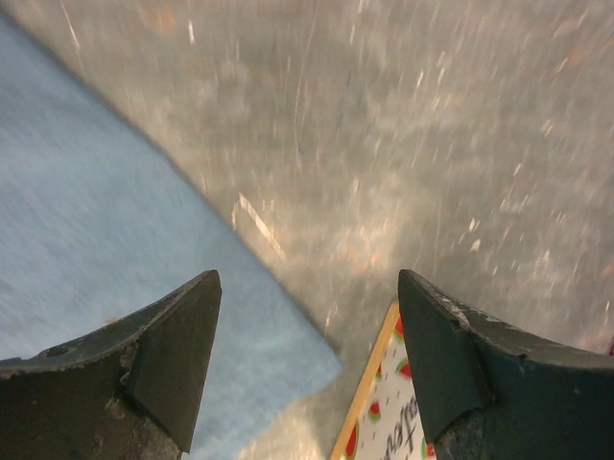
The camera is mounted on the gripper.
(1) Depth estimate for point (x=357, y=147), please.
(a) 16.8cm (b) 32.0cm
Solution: b
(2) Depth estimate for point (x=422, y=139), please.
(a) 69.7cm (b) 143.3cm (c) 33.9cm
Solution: c
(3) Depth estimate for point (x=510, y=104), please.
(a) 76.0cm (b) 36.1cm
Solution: b
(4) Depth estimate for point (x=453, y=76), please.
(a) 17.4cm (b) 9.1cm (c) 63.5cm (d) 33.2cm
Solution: d
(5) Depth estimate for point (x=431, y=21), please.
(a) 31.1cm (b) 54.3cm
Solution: a
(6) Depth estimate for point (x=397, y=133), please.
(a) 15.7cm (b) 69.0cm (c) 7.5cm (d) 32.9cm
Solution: d
